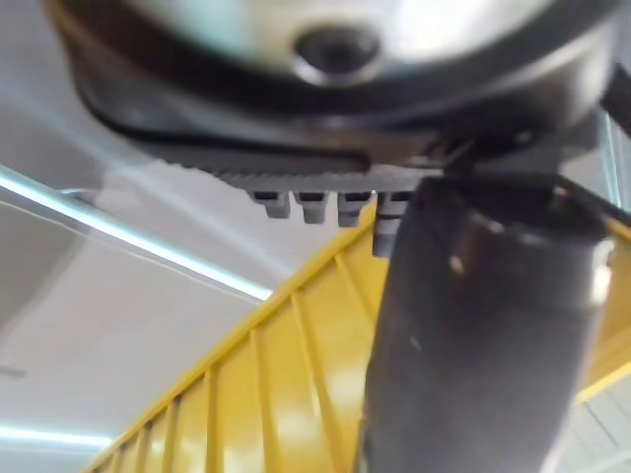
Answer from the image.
1. Camera distance of the spot at (523, 340)? Answer in inches.
1.8
2. How far would I have to move to get from the spot at (508, 31) to the spot at (483, 321) in a straight line? Answer in inches.
1.6
3. What is the depth value of the spot at (389, 333)? Answer in inches.
2.4
4. Depth estimate for the spot at (483, 321), please. Answer in inches.
1.9
5. If I'm looking through this camera, how far away is the spot at (495, 333)? Answer in inches.
1.9
6. camera to the spot at (526, 25) distance pls
Answer in inches.
1.5
7. Judging from the image, how far is the spot at (528, 80) from the spot at (495, 333)? Answer in inches.
1.5
